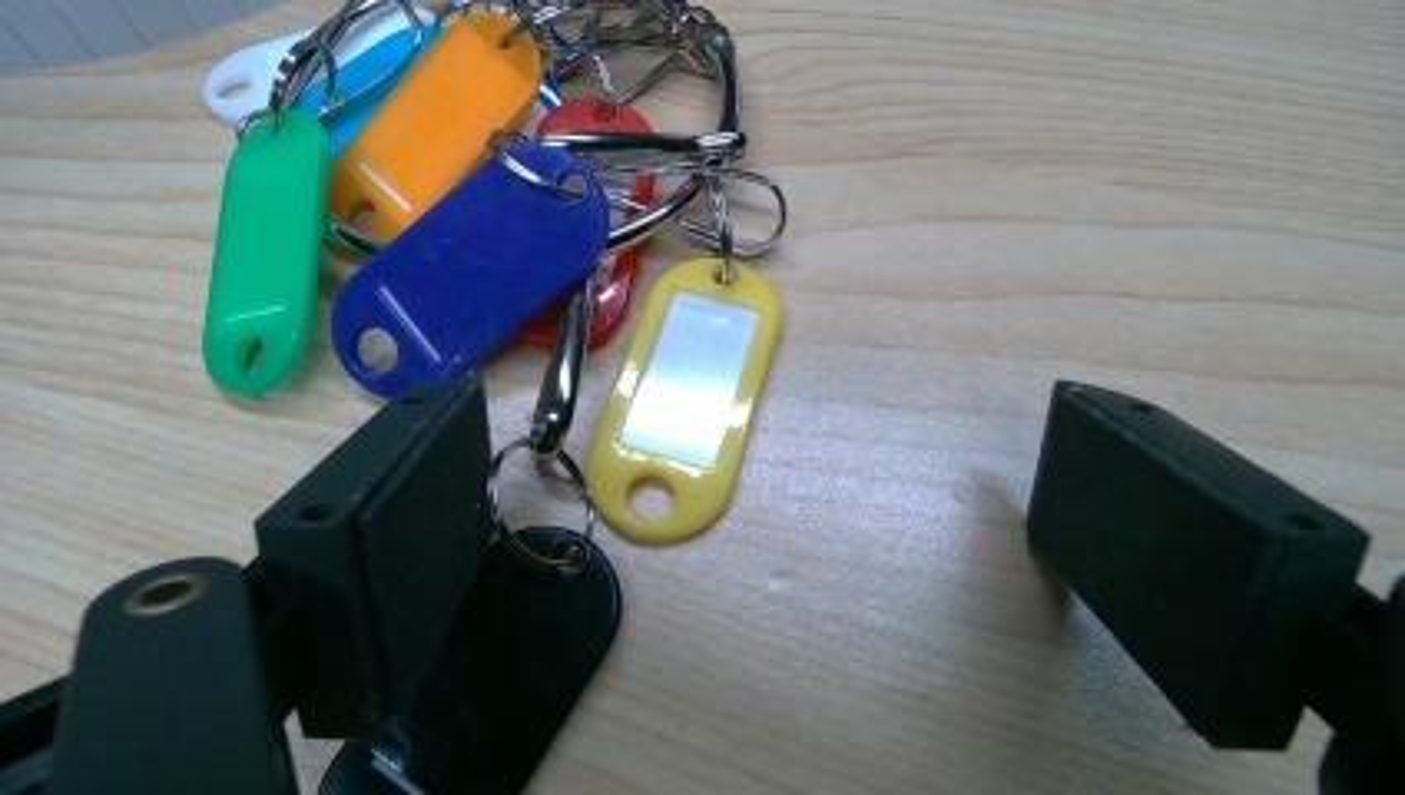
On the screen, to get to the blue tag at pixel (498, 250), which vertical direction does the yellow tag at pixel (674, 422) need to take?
up
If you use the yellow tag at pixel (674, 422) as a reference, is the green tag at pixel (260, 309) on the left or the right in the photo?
left
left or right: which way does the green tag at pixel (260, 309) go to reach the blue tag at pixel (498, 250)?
right
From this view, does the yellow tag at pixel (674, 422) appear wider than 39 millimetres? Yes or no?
No
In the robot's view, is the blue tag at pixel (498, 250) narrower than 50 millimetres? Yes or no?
Yes
